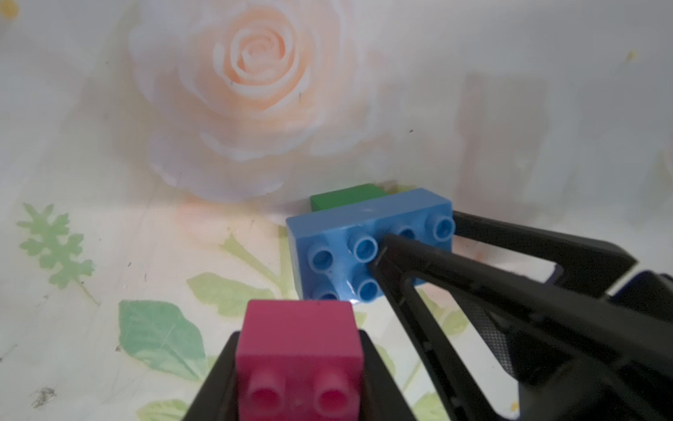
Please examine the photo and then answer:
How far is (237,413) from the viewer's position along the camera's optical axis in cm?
7.2

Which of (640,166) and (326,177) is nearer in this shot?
(326,177)

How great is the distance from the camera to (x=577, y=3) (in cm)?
16.8

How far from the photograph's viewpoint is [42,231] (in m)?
0.11

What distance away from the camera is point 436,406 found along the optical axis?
0.728 ft

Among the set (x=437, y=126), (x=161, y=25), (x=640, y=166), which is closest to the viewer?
(x=161, y=25)

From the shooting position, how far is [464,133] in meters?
0.17

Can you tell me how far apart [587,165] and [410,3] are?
151 mm

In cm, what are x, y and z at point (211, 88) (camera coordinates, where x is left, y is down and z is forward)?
(5.3, -4.8, 11.7)

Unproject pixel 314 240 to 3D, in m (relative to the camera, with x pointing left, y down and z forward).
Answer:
(0.009, 0.010, 0.116)

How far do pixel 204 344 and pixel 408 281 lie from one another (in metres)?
0.10

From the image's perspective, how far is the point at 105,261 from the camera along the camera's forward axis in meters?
0.12

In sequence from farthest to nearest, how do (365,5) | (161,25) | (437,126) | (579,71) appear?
(579,71)
(437,126)
(365,5)
(161,25)

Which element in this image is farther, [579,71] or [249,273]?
[579,71]

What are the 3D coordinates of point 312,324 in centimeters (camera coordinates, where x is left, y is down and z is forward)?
(0.7, 2.9, 8.7)

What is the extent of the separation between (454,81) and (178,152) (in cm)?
13.7

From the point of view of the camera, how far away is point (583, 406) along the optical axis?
92 millimetres

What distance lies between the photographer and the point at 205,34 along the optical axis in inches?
4.34

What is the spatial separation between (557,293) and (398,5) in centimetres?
12.1

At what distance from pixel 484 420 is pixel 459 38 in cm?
14.8

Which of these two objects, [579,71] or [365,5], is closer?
[365,5]

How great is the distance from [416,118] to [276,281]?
0.10m

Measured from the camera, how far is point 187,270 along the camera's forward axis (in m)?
0.14
